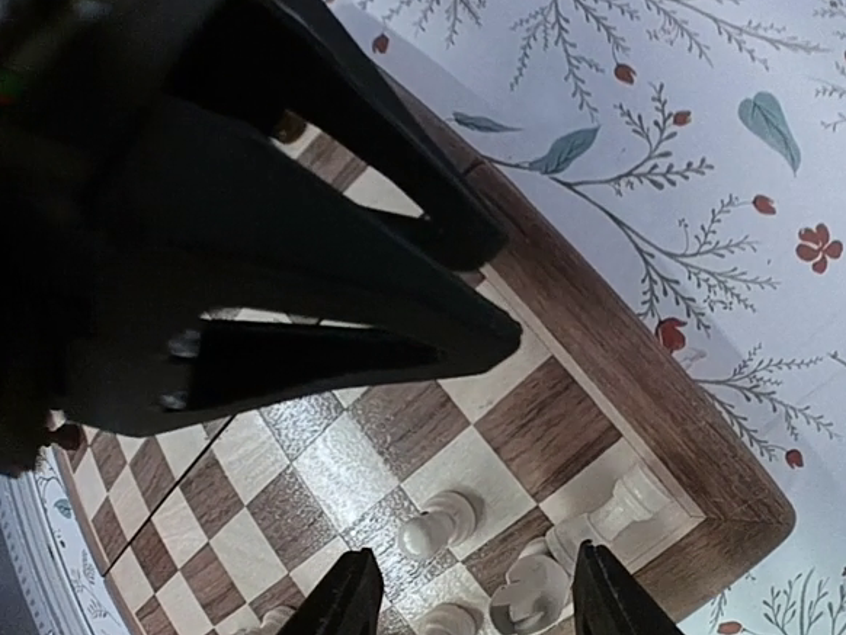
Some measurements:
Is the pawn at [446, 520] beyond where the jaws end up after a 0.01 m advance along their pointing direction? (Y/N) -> Y
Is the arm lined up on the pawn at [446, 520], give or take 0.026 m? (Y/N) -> Y
